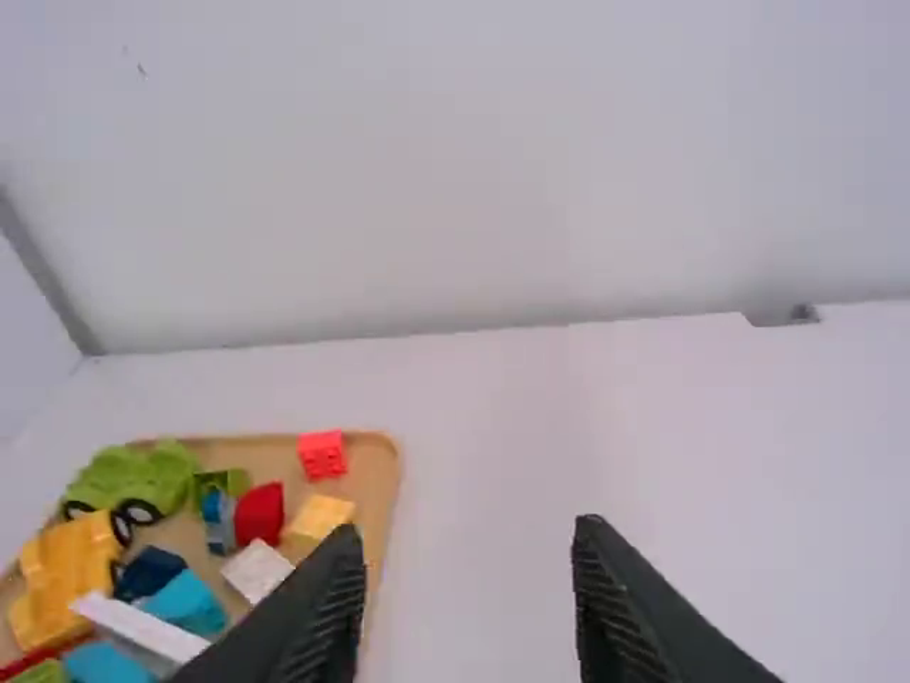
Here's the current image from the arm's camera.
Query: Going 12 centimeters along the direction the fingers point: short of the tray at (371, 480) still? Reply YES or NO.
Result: YES
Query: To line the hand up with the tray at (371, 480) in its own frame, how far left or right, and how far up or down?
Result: Go 7.4 centimeters to the left and 20.7 centimeters down.
